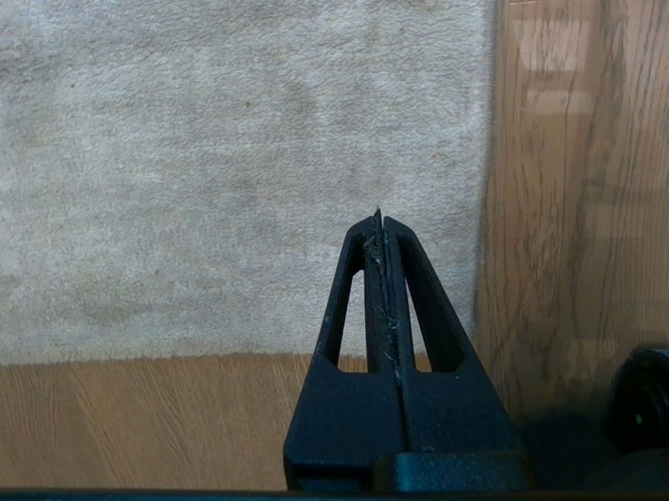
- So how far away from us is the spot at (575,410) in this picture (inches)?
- 21.6 inches.
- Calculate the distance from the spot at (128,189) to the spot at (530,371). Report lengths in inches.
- 19.4 inches.
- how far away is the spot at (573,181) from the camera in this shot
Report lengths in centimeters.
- 44.3 centimeters.
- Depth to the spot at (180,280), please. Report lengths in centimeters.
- 49.6 centimeters.
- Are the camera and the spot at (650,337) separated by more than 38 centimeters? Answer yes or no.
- Yes.
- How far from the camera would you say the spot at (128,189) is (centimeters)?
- 46.0 centimeters.
